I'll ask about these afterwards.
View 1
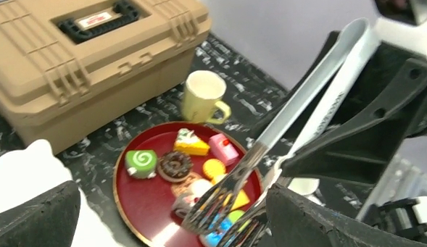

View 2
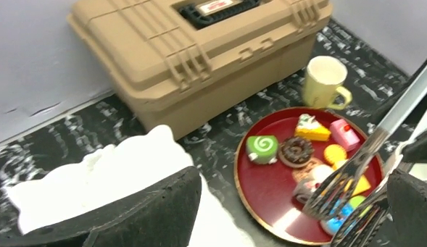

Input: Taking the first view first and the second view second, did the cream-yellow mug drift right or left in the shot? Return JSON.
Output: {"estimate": "right"}
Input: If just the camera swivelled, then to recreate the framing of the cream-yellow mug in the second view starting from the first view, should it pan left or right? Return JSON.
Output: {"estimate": "left"}
